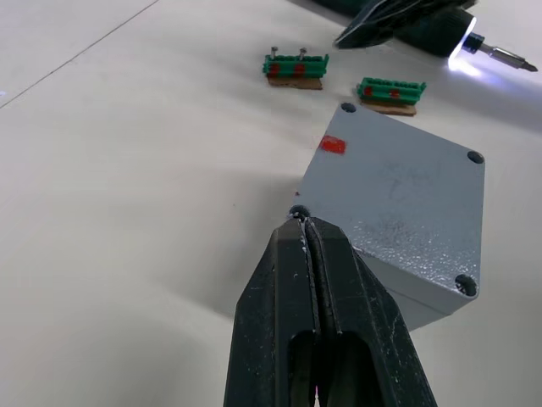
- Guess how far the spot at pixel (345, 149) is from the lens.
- Its depth is about 13.5 centimeters.
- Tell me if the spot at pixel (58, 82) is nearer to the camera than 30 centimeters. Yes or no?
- Yes.
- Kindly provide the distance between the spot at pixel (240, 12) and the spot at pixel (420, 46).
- Close to 15.7 centimeters.
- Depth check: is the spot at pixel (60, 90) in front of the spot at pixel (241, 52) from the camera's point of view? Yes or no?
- Yes.
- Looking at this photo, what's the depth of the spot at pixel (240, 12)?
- I'd say 28.3 centimeters.
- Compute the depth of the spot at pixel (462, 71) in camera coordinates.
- 27.3 centimeters, roughly.
